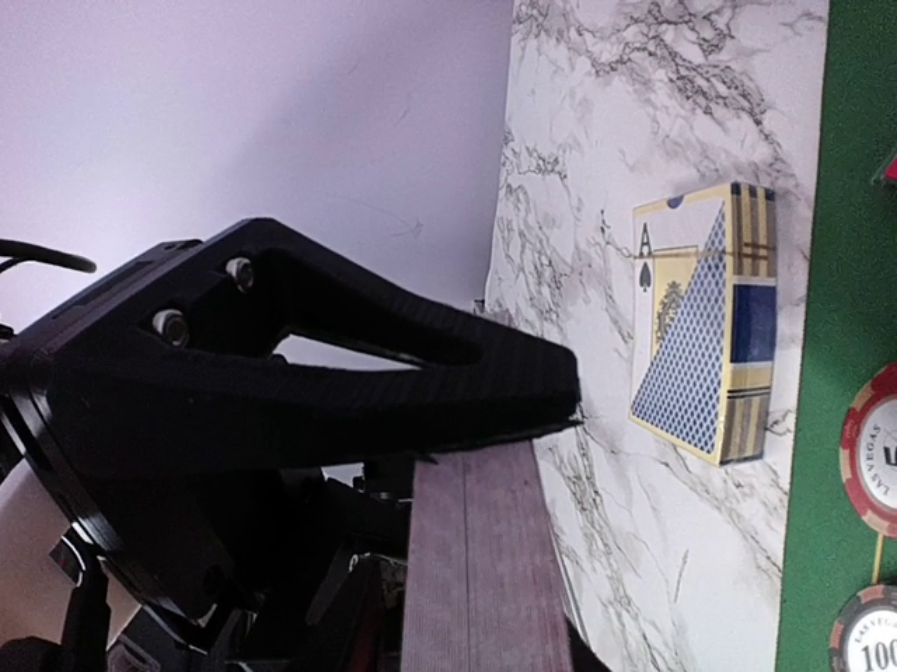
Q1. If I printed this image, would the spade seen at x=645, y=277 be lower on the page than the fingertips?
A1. No

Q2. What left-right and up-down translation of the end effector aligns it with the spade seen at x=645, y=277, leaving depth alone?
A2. 8.2 centimetres to the right and 2.8 centimetres up

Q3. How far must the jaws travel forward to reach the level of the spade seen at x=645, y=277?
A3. Approximately 10.9 centimetres

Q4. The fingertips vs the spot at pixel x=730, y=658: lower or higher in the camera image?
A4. Higher

